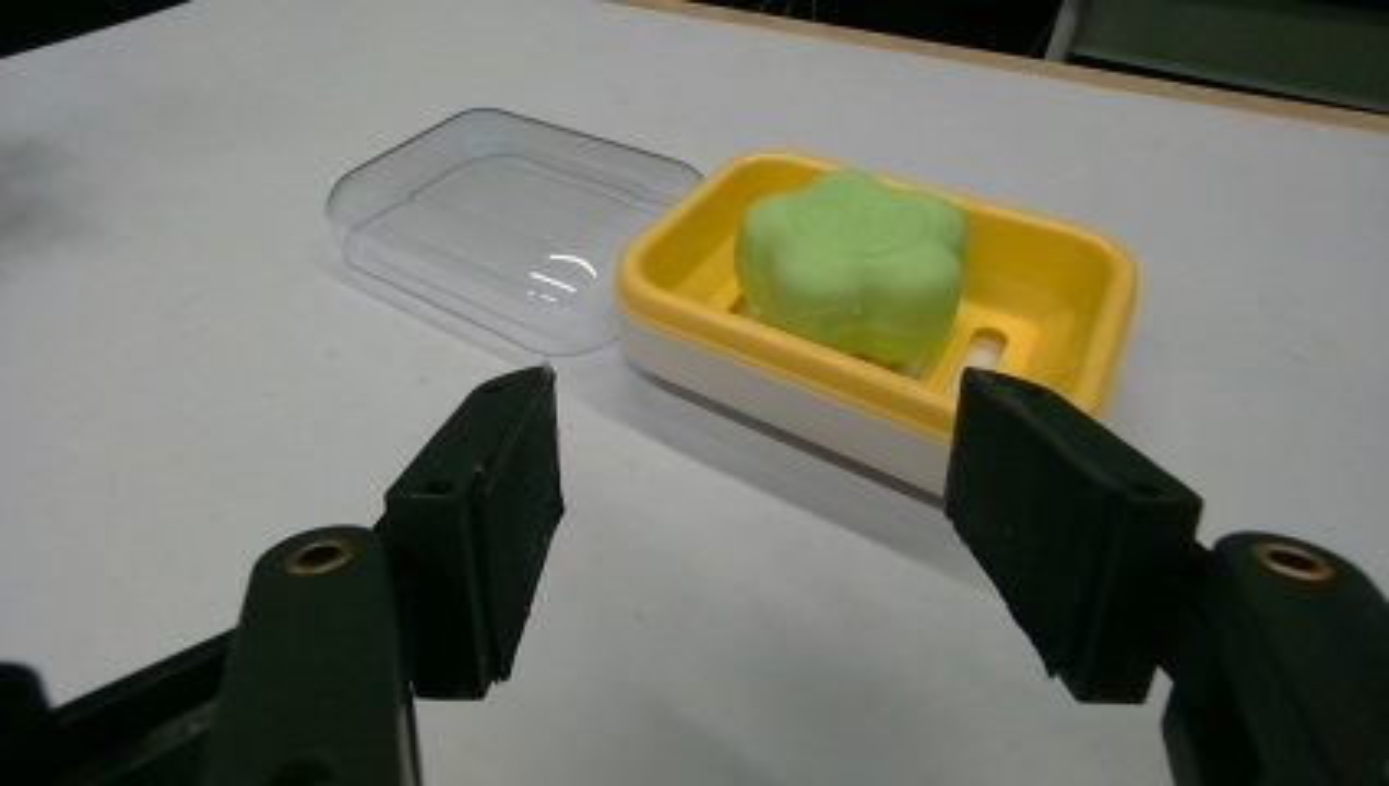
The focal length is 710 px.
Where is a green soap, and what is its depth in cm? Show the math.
Pixel: (850, 266)
Edge pixels: (742, 225), (957, 297)
Size in pixels = sqrt((957 - 742)**2 + (297 - 225)**2) = 227 px
Physical size ~ 6.0 cm
Distance from the camera = focal length * physical size / size in pixels = 710 * 6.0 / 227 = 18.8 cm
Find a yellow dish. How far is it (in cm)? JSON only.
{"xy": [1053, 276], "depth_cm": 21.0}
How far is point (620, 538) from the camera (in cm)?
17.9
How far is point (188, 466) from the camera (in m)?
0.201
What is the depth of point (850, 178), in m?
0.208
